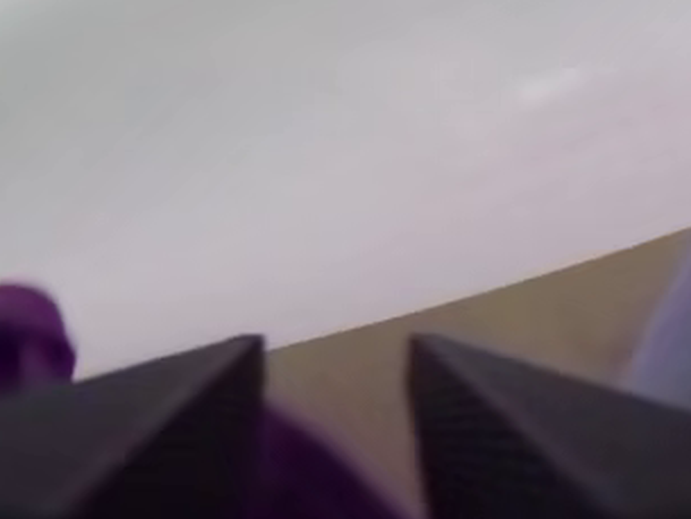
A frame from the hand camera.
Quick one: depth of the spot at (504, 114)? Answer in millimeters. 332 millimeters.
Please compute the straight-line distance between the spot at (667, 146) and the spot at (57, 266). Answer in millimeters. 320 millimeters.
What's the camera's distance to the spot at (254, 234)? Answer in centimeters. 38.9 centimeters.
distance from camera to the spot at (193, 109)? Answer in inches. 12.4 inches.
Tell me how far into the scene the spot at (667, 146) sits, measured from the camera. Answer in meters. 0.349 meters.
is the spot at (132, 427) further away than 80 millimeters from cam No.
